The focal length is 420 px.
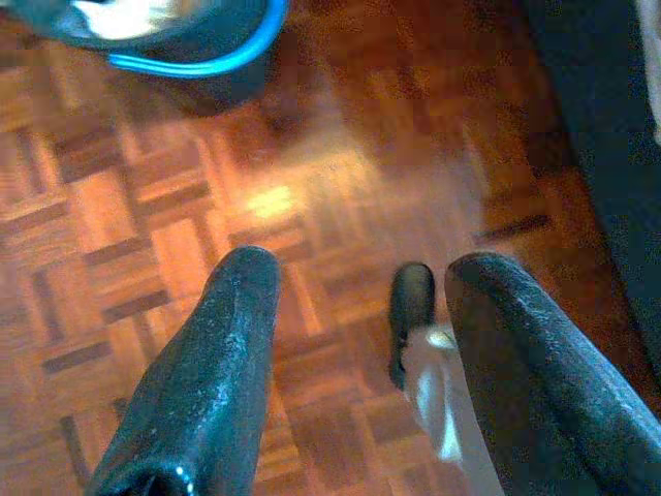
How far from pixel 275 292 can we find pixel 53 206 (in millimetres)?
734

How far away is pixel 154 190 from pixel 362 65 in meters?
0.389

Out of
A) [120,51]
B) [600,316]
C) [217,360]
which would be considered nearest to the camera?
[217,360]

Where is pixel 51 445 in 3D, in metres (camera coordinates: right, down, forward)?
(-0.456, 0.323, 0.671)

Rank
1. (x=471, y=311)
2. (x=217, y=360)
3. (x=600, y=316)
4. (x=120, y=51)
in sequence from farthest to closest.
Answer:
(x=600, y=316), (x=120, y=51), (x=471, y=311), (x=217, y=360)

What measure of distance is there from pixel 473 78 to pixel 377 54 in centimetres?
15.8

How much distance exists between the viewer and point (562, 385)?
6.1 centimetres

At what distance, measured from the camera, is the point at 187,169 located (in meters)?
0.668

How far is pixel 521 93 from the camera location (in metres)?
0.654

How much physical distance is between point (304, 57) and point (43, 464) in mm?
782

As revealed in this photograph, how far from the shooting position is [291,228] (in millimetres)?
661

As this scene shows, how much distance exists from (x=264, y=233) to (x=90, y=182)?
29.6 centimetres

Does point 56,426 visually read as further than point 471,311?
Yes

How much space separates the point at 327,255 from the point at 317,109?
23.4 centimetres

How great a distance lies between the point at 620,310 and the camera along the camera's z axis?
64.4cm

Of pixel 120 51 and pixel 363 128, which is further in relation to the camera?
pixel 363 128

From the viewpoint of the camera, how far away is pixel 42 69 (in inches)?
26.87

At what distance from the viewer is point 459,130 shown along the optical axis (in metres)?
0.656

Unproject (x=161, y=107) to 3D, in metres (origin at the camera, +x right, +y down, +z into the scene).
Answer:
(-0.277, -0.225, 0.672)

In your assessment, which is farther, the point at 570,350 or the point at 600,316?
the point at 600,316

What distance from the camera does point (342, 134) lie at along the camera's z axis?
66.1 cm

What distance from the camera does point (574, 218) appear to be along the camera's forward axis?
647 mm

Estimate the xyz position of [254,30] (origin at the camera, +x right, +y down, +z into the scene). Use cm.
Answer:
(-8.7, -24.2, 46.2)
